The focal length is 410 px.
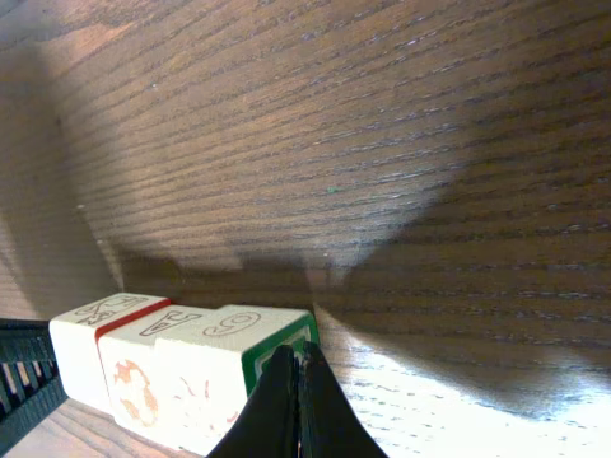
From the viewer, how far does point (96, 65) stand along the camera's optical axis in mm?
141

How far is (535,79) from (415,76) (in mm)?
21

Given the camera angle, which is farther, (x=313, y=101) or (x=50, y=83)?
(x=50, y=83)

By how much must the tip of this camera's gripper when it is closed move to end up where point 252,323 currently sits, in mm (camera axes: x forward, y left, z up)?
(11, 10, 10)

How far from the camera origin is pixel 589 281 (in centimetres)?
7.5

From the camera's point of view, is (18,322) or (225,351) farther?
(18,322)

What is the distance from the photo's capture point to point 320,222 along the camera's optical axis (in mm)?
104

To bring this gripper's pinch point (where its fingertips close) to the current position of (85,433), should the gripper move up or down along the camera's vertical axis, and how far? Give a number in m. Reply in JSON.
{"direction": "down", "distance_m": 0.072}

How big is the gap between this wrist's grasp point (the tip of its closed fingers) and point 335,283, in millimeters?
26

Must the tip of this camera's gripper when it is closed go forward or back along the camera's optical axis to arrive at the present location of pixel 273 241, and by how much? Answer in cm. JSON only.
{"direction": "forward", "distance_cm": 1.8}

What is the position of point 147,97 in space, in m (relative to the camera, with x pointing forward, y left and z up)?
(0.130, 0.051, 0.042)

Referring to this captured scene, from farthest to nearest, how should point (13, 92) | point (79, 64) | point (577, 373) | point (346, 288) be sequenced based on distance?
point (13, 92) → point (79, 64) → point (346, 288) → point (577, 373)

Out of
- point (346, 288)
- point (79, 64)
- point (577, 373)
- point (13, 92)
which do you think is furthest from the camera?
point (13, 92)

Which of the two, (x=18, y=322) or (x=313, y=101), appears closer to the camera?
(x=313, y=101)

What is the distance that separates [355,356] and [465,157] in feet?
0.18

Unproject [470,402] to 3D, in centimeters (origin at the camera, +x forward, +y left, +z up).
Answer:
(9.2, -3.6, -3.8)

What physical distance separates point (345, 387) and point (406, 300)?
32mm

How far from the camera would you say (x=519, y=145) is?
7.7 centimetres

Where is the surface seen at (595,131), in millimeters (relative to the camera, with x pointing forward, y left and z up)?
(70, -48, 16)

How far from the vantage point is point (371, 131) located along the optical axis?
92 millimetres

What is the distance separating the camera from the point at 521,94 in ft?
0.24

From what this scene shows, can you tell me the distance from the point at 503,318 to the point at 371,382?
0.123ft

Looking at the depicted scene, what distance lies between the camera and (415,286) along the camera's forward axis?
0.306 feet

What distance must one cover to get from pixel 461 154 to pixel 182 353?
0.251 ft

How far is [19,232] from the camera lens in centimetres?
20.3

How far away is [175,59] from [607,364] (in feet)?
0.42

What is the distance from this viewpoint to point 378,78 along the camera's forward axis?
8.8cm
